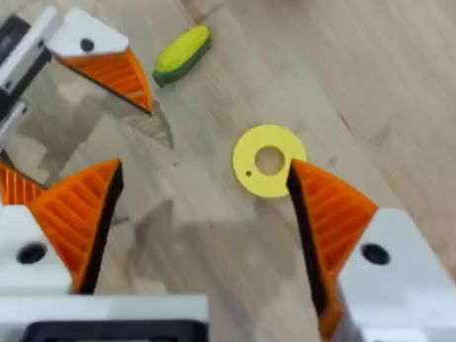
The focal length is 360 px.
<question>is the vegetable over 8 cm wide
(Y/N)</question>
<answer>N</answer>
<question>How big is the vegetable along its longest side, in centimetres?</question>
<answer>9.4</answer>
<question>Report the depth value at the vegetable. Measure in centimetres.</question>
<answer>43.5</answer>
